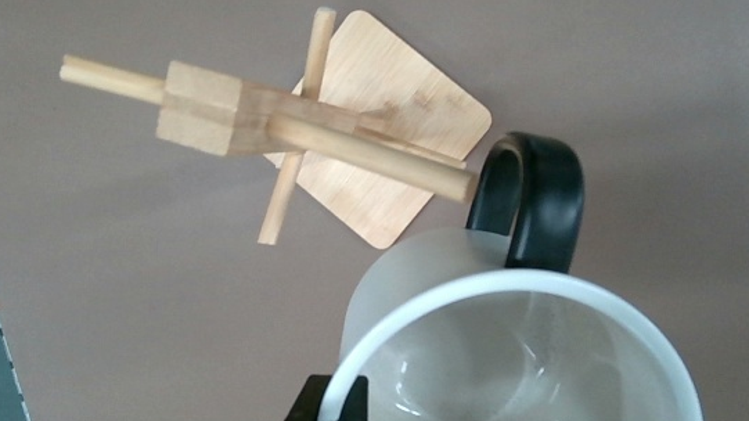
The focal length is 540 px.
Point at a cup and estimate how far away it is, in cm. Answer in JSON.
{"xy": [492, 353], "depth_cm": 20.3}
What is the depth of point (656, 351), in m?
0.132
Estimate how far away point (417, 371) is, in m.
0.211
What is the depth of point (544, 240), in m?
0.129
